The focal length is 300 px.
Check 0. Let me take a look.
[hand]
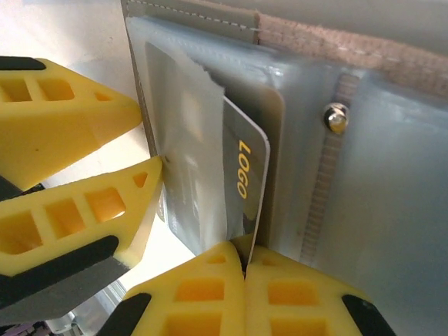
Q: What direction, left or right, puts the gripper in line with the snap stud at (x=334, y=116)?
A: From the hand's current position, the snap stud at (x=334, y=116) is to the right.
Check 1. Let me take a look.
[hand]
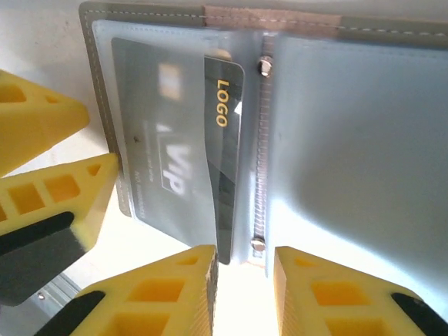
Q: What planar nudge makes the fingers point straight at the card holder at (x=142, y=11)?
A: In the plane perpendicular to the gripper's axis, the tool must move to align with the card holder at (x=142, y=11) by 3.9 cm left and 6.8 cm up.
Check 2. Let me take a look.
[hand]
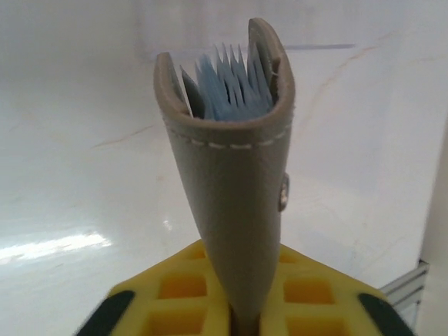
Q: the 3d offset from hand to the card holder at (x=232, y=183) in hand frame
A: In gripper coordinates, the offset from the fingertips to the card holder at (x=232, y=183) is 0.3 cm left, 4.7 cm up and 2.9 cm back.
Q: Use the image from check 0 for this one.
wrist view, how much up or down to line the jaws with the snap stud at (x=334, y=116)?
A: Viewed through the wrist-mounted camera, the snap stud at (x=334, y=116) is displaced vertically from the gripper's boresight by 4.9 cm up.
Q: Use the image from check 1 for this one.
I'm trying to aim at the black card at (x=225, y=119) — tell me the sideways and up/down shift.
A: The in-plane displacement between the gripper axis and the black card at (x=225, y=119) amounts to 0.7 cm left and 3.7 cm up.
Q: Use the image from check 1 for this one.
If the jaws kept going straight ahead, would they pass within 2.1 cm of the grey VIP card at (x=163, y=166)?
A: No
